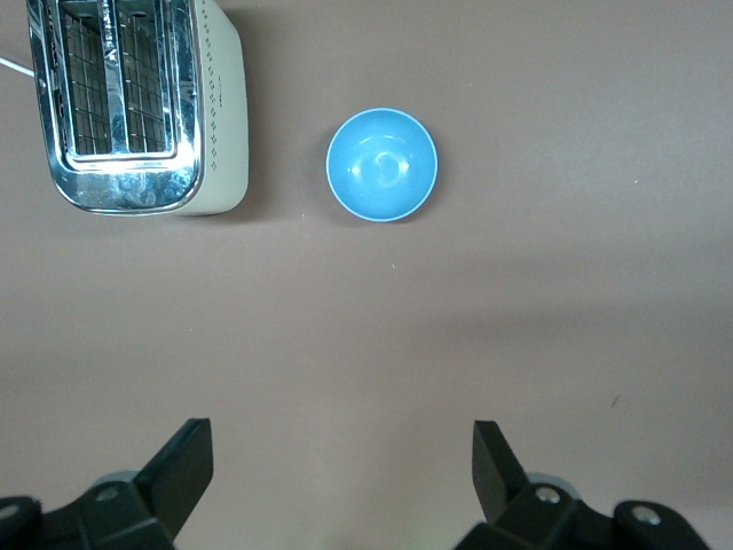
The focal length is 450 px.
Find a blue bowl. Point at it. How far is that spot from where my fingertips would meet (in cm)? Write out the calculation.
Where the fingertips would meet: pixel (342, 447), depth: about 16.4 cm
Blue bowl: pixel (383, 157), depth: about 56.2 cm
Forward = object depth - fingertip depth = 56.2 - 16.4 = 39.8 cm
Right of the fingertips: about 2.7 cm
Down from the fingertips: about -21.7 cm
Total distance = sqrt(forward^2 + right^2 + down^2) = sqrt(39.8^2 + 2.7^2 + (-21.7)^2) = 45.4 cm
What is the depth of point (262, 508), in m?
0.64
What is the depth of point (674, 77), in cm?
55.7
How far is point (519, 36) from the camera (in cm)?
55.6
